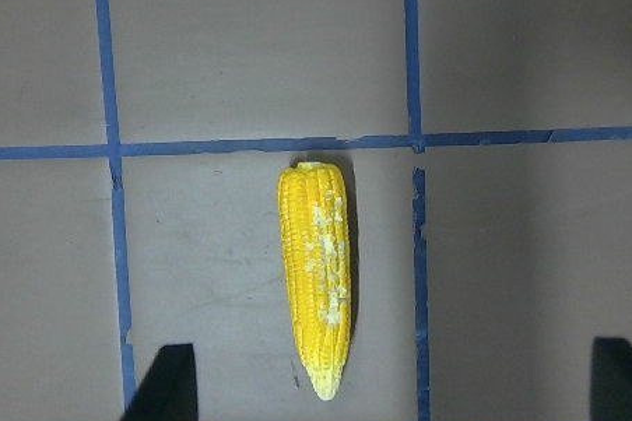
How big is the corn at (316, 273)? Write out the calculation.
Physical size ≈ 18.4 cm
Edge pixels: (309, 162), (325, 399)
Size in the image = √((325 - 309)² + (399 - 162)²) = 238 px
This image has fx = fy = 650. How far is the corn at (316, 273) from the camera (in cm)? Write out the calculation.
Depth = focal length × physical size / size in the image = 650 × 18.4 / 238 = 50.3 cm
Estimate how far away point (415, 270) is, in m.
0.519
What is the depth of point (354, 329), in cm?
52.5
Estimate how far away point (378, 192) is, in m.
0.514
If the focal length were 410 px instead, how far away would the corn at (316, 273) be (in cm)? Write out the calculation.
Depth = focal length × physical size / size in the image = 410 × 18.4 / 238 = 31.7 cm
